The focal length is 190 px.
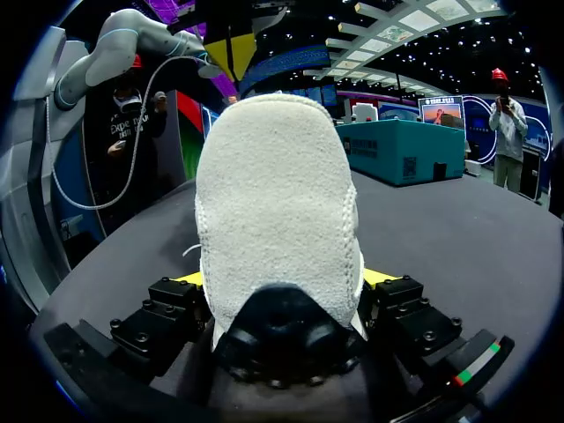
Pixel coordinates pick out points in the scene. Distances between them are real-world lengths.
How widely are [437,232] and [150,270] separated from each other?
13.42 inches

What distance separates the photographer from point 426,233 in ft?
0.572

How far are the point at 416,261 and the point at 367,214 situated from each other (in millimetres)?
117

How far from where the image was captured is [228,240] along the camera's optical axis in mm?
60

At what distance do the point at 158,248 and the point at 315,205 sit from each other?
241 millimetres

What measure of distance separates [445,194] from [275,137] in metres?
0.388

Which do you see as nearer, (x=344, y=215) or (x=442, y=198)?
(x=344, y=215)

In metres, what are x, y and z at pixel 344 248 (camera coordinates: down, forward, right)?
(0.016, 0.061, 0.020)

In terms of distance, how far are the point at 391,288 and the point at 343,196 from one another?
47 mm

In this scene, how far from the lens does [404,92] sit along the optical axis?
586.0cm

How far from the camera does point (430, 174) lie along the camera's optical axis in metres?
0.343

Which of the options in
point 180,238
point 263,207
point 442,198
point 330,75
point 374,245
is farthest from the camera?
point 330,75

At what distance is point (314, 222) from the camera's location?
0.060m

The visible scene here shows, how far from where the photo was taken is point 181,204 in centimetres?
39.6

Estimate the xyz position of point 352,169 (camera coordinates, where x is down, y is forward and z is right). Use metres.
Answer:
(-0.104, 0.555, 0.206)

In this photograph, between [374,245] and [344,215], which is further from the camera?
[374,245]

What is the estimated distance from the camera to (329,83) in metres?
6.106

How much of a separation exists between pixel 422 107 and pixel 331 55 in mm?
4029

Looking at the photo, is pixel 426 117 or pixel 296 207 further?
pixel 426 117

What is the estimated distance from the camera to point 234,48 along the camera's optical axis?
4.26 inches

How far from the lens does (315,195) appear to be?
0.203 feet

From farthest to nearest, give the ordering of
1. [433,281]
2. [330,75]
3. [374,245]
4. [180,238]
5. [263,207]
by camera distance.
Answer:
[330,75]
[180,238]
[374,245]
[433,281]
[263,207]

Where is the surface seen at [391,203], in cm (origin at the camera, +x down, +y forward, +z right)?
(0.1, 27.4, 17.4)
